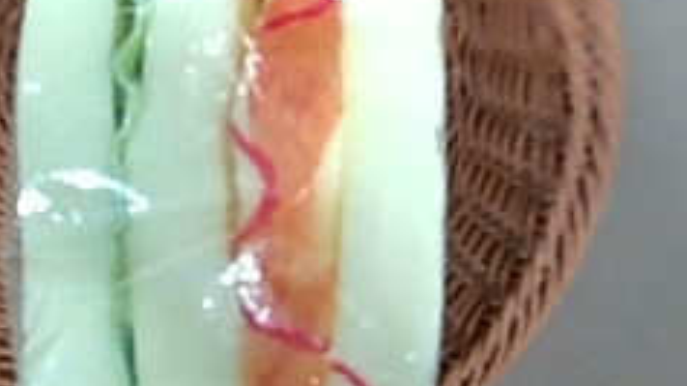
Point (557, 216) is 5.9 cm above the table.
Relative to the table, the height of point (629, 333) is 0.0 cm.
